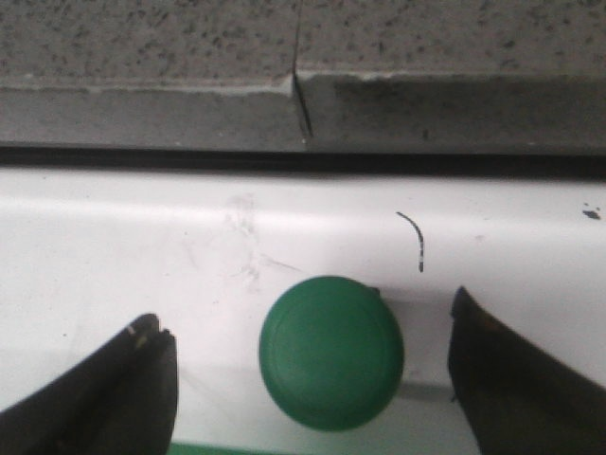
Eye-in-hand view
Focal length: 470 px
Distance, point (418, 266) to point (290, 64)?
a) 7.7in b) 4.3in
b

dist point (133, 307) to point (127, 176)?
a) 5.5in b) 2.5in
b

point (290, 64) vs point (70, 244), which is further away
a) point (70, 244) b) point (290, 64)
a

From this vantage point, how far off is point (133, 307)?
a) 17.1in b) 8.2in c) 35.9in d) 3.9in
b

